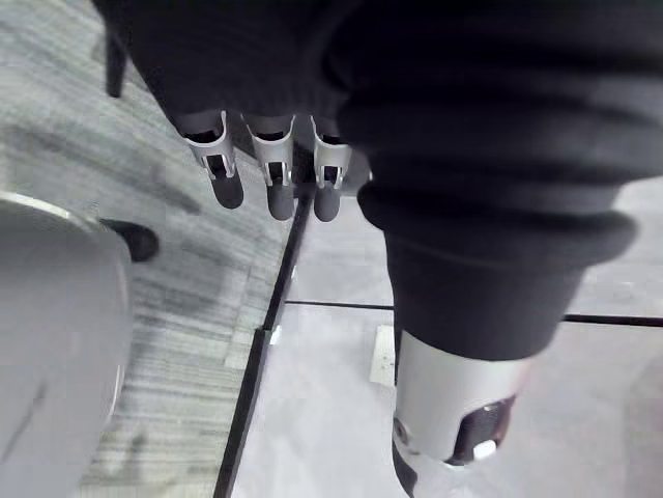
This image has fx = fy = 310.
Query: Camera distance of the spot at pixel (630, 375) (millimetres)?
Result: It's about 278 millimetres away.
Query: Tell me the distance from the camera to the spot at pixel (334, 169). Measure in millimetres.
Result: 153 millimetres from the camera.
Query: How much distance separates the camera from the spot at pixel (134, 151) (millimetres)?
Result: 554 millimetres.
Query: Who's closer to the camera, the spot at pixel (508, 369) or the spot at pixel (143, 142)?
Result: The spot at pixel (508, 369) sits closer.
Query: Would you say the spot at pixel (646, 321) lies more than 400 millimetres from where the camera is?
Result: no
Query: Depth estimate for the spot at pixel (275, 77), please. Measure in millimetres.
Result: It's roughly 67 millimetres from the lens.
Query: What is the direct line distance between the spot at pixel (508, 369) and the spot at pixel (646, 321) (millimetres)?
Result: roughly 328 millimetres
Query: How much is the distance from the spot at pixel (134, 151) to the spot at pixel (630, 375) (millimetres)?
Result: They're about 742 millimetres apart.
